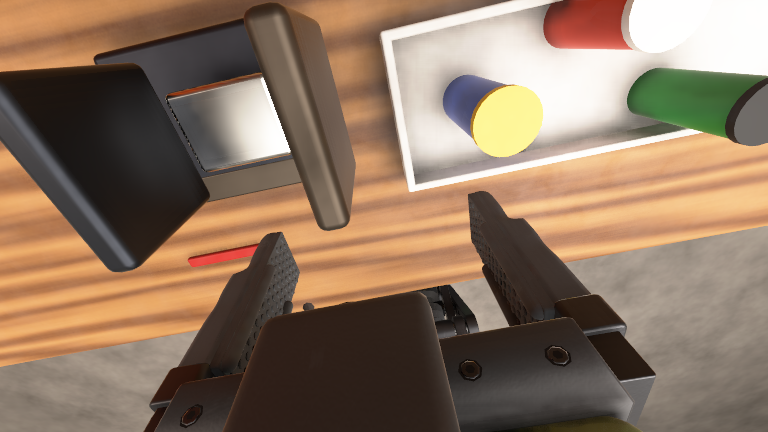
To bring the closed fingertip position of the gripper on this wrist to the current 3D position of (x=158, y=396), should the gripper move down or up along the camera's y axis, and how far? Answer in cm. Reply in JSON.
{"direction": "down", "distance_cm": 3.9}

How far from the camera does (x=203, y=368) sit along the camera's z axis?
0.088m

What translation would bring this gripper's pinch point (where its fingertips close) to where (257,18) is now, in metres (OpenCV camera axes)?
(-0.061, -0.110, -0.004)

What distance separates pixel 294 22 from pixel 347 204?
0.113 meters

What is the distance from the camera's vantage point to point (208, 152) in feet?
1.004

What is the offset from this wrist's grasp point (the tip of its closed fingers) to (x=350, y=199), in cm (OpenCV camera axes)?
(-2.3, -2.3, 7.9)

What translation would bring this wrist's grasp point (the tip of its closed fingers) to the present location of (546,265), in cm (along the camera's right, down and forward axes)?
(5.4, 0.6, -6.2)

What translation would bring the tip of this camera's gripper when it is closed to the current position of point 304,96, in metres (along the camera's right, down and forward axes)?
(-0.043, -0.078, 0.016)

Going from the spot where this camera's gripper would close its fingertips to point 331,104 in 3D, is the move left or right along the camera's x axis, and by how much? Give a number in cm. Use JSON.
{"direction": "left", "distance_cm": 3.8}

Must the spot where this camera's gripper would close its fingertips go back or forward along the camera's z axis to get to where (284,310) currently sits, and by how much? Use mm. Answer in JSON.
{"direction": "back", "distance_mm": 22}

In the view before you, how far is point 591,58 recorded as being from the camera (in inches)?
14.13

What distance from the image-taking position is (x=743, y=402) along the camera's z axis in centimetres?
232.9

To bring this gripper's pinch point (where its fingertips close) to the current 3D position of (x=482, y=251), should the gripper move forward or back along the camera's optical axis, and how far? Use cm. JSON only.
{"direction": "back", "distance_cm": 1.9}

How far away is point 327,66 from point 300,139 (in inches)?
4.22

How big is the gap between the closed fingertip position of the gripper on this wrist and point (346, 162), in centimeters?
11.5

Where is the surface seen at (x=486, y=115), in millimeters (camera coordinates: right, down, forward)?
(86, -85, 256)

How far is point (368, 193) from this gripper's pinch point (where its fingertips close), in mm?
297

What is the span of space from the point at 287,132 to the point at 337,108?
3.74 inches

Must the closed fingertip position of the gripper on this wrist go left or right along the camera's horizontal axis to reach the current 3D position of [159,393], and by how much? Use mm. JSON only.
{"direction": "left", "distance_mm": 58}

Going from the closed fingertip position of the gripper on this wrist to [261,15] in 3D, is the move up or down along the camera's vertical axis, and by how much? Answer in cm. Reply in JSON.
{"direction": "up", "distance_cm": 11.1}
